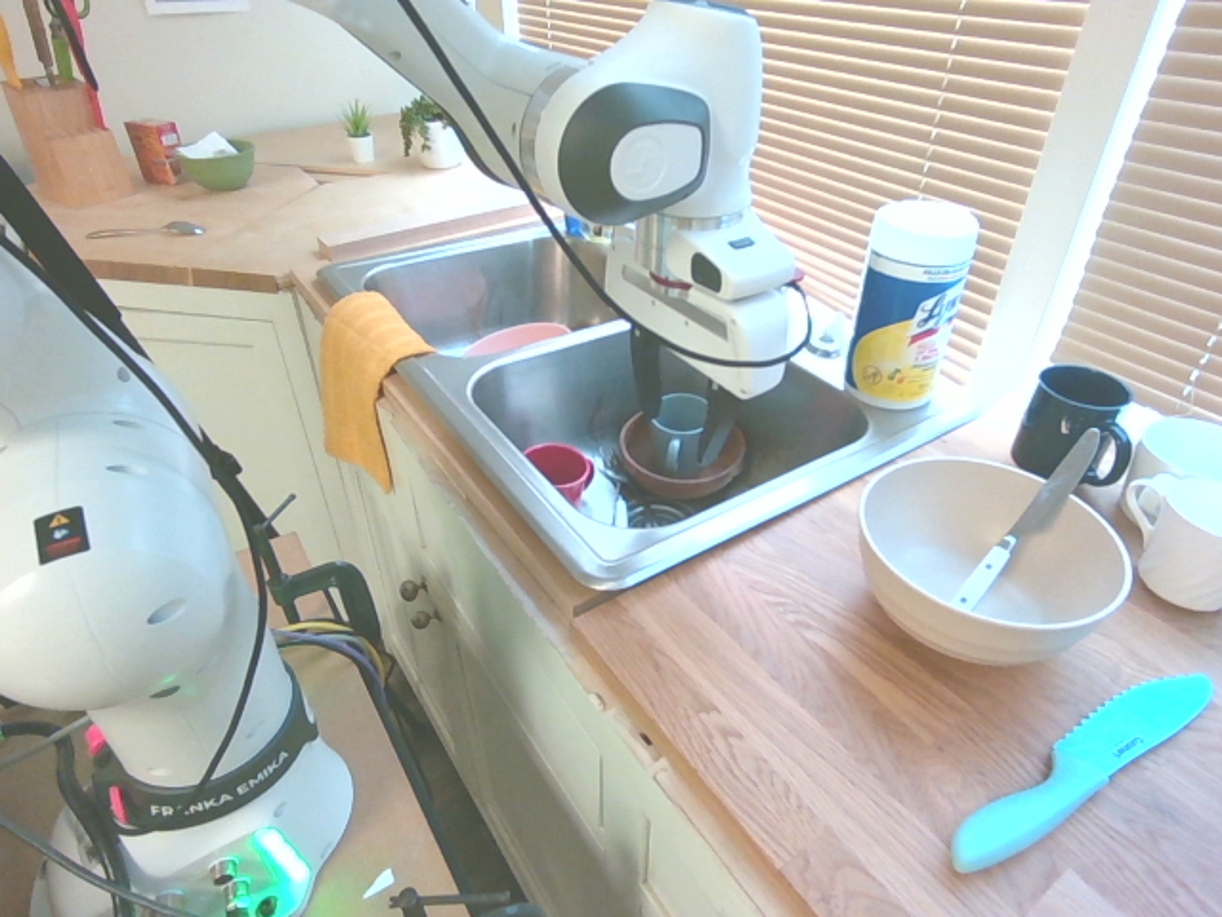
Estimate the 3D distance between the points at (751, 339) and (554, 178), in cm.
17.6
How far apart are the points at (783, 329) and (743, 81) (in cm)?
16.8
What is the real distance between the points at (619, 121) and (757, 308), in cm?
16.5
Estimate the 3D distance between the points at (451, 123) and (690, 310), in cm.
22.1
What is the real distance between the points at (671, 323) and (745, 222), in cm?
10.4
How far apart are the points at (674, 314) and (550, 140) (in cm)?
19.2
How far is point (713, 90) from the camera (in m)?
0.476
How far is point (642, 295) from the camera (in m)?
0.636
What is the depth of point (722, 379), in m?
0.581
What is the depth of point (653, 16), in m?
0.467
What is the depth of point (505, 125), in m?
0.490
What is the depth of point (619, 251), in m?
0.643
